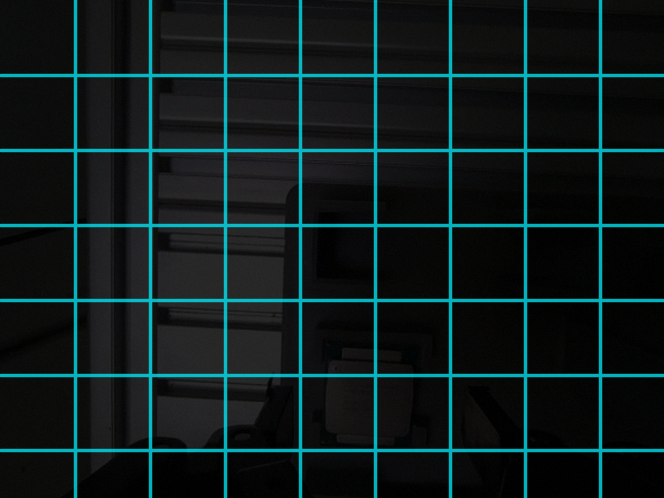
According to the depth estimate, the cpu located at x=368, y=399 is 214 mm from the camera.
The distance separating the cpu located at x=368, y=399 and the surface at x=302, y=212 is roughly 97 mm.
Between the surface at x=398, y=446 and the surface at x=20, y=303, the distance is 1201 mm.
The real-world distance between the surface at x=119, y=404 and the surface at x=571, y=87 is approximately 289 mm.
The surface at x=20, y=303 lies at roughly 1111 mm from the camera.
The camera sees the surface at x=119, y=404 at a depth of 242 mm.
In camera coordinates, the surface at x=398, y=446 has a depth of 218 mm.
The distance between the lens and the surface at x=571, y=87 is 220 mm.
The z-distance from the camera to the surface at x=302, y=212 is 224 mm.
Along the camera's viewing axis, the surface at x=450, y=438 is 229 mm out.
